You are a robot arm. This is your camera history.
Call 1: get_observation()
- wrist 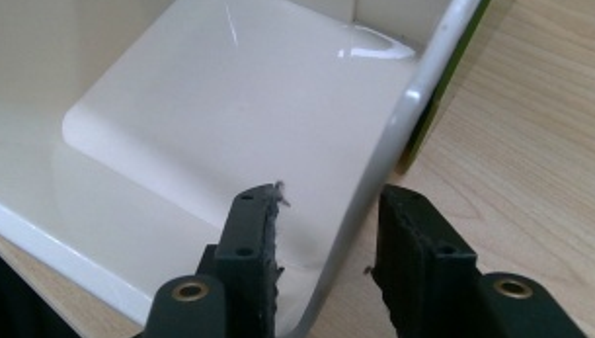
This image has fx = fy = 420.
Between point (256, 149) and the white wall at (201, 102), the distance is 3.4 centimeters.
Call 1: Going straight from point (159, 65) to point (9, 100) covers 6.2 centimeters.
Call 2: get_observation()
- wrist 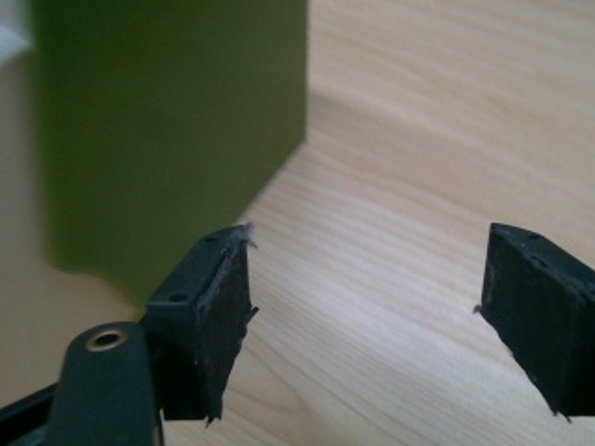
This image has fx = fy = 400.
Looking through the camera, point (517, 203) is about 21.3 centimeters away.
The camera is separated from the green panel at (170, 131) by 14.6 centimeters.
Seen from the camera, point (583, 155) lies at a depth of 23.7 centimeters.
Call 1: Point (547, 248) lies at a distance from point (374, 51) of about 11.0 centimeters.
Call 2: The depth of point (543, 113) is 26.1 centimeters.
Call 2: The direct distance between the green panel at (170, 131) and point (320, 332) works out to 9.8 centimeters.
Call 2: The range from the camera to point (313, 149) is 23.7 centimeters.
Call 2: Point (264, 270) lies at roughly 18.8 centimeters from the camera.
